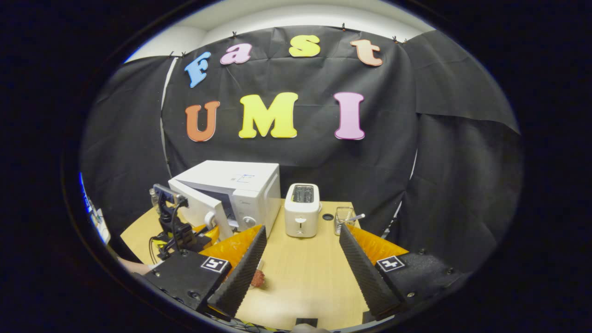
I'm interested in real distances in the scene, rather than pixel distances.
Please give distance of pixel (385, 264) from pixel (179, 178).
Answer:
69.7 cm
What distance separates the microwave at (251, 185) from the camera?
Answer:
45.1 cm
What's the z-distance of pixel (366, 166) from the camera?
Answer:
77.7 cm
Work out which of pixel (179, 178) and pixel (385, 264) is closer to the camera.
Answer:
Pixel (385, 264)
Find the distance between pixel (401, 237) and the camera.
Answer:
65.0 cm
